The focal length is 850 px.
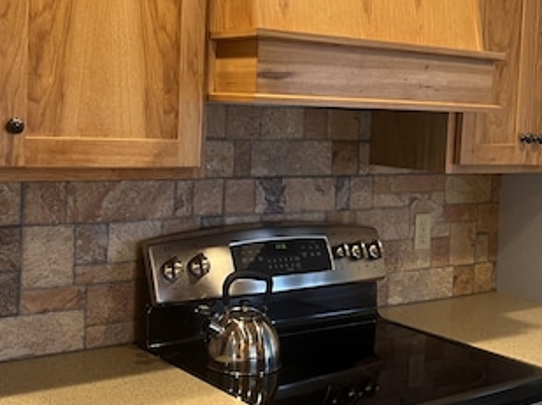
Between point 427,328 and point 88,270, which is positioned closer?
point 88,270

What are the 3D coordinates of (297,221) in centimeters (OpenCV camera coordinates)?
(7, 5, 228)

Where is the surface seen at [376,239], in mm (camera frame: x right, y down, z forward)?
(288, 100, 2366)

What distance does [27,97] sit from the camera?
1.47 meters

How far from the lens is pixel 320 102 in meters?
1.72

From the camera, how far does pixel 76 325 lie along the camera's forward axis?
1.94 metres

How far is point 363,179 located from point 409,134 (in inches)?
8.2

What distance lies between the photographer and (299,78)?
1.68 metres

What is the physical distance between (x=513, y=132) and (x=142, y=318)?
1.11 m

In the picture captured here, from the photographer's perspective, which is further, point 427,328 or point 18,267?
point 427,328

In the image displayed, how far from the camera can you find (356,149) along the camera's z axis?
241cm

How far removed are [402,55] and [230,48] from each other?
39 cm

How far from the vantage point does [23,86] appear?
57.8 inches

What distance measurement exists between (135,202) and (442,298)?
44.2 inches

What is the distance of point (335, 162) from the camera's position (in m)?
2.36

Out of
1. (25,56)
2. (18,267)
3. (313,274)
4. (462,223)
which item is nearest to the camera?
(25,56)

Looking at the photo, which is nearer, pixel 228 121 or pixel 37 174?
pixel 37 174

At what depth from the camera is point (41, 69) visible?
4.88ft

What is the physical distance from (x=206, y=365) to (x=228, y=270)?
0.27 metres

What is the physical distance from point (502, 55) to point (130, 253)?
0.98 metres

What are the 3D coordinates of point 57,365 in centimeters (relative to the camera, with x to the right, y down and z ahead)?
(-46, 35, 184)

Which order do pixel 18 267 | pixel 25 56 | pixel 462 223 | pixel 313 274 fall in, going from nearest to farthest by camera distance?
pixel 25 56 < pixel 18 267 < pixel 313 274 < pixel 462 223

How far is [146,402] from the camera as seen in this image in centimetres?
164
